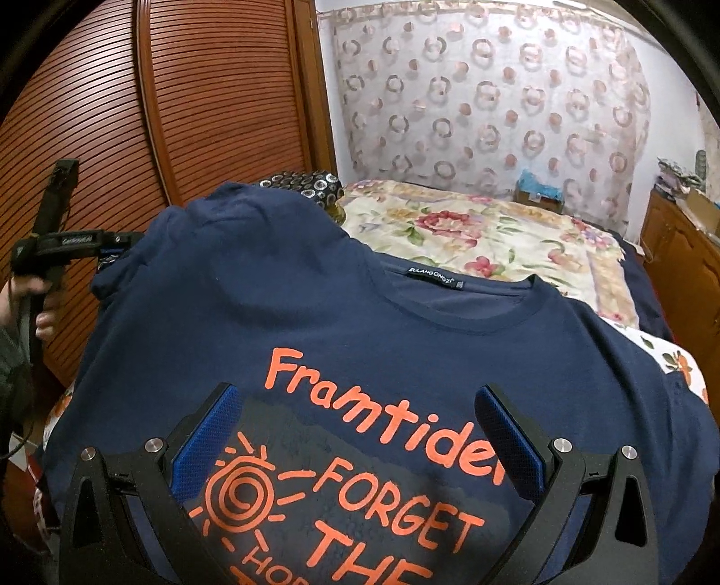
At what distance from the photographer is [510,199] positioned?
1619 mm

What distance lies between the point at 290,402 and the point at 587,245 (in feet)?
3.699

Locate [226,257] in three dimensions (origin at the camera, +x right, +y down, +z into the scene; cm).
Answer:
(-15.2, -5.7, 29.4)

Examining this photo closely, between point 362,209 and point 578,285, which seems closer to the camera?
point 578,285

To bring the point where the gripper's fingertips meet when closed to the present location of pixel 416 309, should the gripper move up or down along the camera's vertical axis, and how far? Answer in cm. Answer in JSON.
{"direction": "up", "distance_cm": 3.5}

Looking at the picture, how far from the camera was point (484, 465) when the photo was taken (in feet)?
0.469

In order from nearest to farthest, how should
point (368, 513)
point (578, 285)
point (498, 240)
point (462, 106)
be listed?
point (368, 513) < point (578, 285) < point (498, 240) < point (462, 106)

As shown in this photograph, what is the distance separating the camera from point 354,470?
0.504 feet

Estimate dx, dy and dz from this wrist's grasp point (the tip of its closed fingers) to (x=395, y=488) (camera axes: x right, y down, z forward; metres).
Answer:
(0.021, 0.071, 0.013)

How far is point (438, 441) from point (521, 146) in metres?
1.909

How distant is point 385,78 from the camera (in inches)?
58.54

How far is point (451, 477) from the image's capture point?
141mm

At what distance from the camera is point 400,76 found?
1.432 metres

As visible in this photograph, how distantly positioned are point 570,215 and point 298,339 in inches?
77.70

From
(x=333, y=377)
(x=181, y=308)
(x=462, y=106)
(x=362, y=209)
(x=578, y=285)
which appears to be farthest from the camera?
(x=462, y=106)

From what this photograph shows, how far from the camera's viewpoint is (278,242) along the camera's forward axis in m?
0.323

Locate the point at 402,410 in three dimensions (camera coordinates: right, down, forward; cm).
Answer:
(2.9, 7.0, 18.1)

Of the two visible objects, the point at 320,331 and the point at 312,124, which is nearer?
the point at 320,331

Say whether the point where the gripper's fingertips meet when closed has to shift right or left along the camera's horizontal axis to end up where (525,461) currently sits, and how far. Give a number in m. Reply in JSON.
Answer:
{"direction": "right", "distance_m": 0.050}

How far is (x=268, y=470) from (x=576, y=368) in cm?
24.7

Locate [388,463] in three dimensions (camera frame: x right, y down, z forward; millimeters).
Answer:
(18, 96, 155)

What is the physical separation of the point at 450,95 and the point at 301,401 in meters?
1.974

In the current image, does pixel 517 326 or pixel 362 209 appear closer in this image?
pixel 517 326

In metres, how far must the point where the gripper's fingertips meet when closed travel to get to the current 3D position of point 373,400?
0.068

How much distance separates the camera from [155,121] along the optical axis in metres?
0.531

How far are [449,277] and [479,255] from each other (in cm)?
57.1

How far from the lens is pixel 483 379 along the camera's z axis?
0.190m
